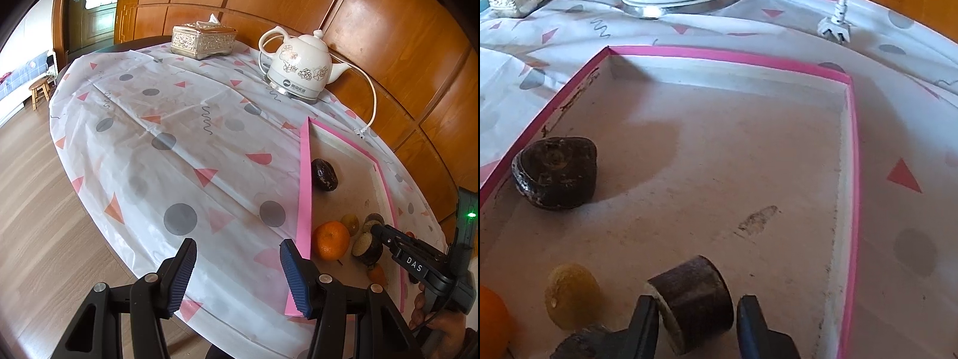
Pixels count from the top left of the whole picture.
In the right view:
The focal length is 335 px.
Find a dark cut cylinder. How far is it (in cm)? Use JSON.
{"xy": [696, 304], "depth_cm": 11.4}
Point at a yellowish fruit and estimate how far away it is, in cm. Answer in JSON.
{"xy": [572, 296], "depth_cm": 12.7}
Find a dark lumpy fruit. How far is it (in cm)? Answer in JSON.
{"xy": [556, 174], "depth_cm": 16.2}
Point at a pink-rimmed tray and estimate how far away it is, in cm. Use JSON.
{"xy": [854, 174], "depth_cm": 14.8}
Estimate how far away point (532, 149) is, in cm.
16.7
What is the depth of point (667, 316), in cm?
11.3
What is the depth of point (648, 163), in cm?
19.4
